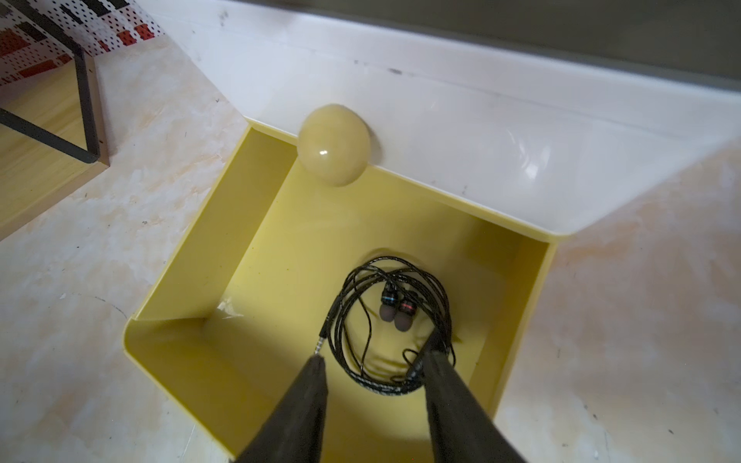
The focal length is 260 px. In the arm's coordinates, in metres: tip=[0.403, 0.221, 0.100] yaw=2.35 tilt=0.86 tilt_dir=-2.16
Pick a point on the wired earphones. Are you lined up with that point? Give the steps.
Wired earphones: pixel (395, 316)
Going straight down, the gripper lands at: (402, 359)
Offset right in the image ~ -0.003 m
Offset up in the image ~ 0.024 m
Image right, in the arm's axes = (cos(yaw), sin(yaw)) = (cos(2.35), sin(2.35)) = (-0.703, 0.711)
Image up, in the arm's axes = (-sin(yaw), cos(yaw)) = (-0.711, -0.703)
Move = offset right * image right + offset up * image up = -0.003 * (-0.703, 0.711) + 0.024 * (-0.711, -0.703) = (-0.015, -0.019) m
Goal = tip + move = (0.403, 0.221) + (-0.015, -0.019) = (0.388, 0.202) m
Distance to move = sqrt((-0.015)**2 + (-0.019)**2) = 0.024 m
Lined up (within 0.02 m)? 0.024 >= 0.02, so no
